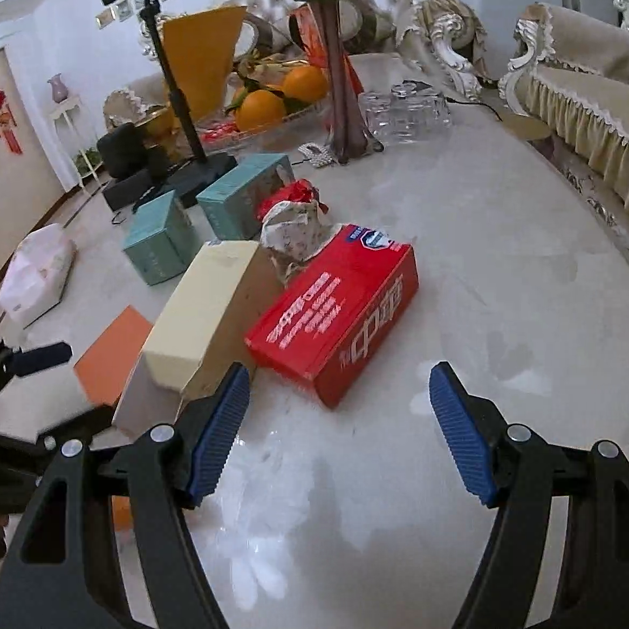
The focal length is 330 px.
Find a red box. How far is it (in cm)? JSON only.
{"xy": [336, 314], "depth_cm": 16.5}
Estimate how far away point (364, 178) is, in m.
0.333
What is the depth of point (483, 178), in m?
0.298
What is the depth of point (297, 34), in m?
1.296
